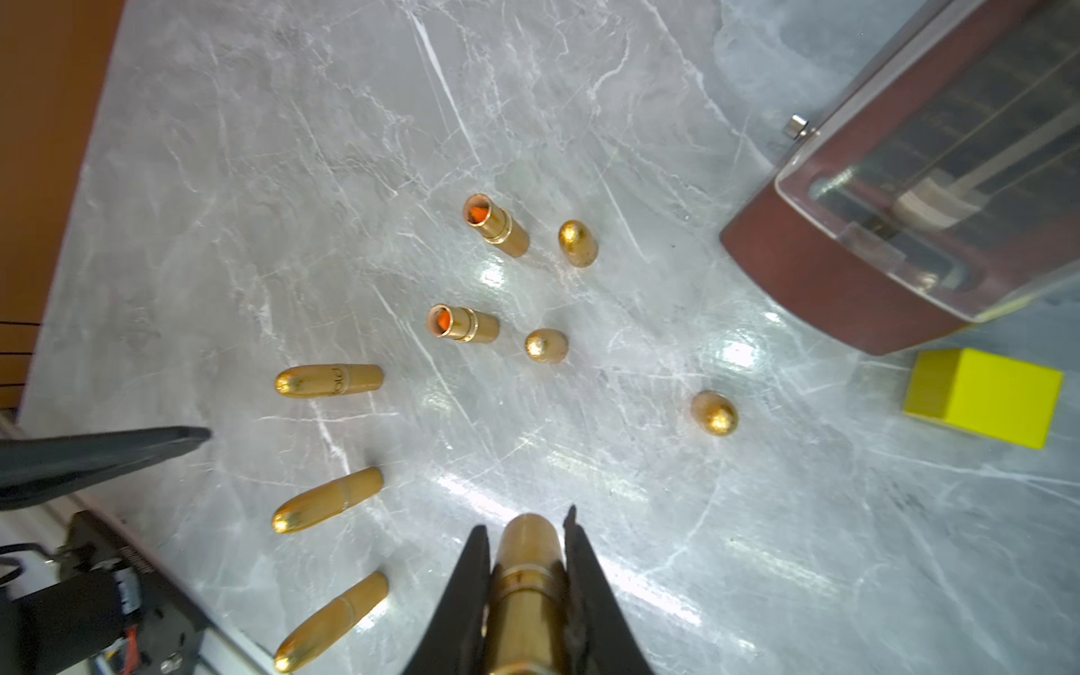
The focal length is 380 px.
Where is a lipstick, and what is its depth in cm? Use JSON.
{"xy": [526, 584], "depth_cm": 7.4}
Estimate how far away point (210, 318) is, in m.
0.338
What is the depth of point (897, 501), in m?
0.176
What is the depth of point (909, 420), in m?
0.177
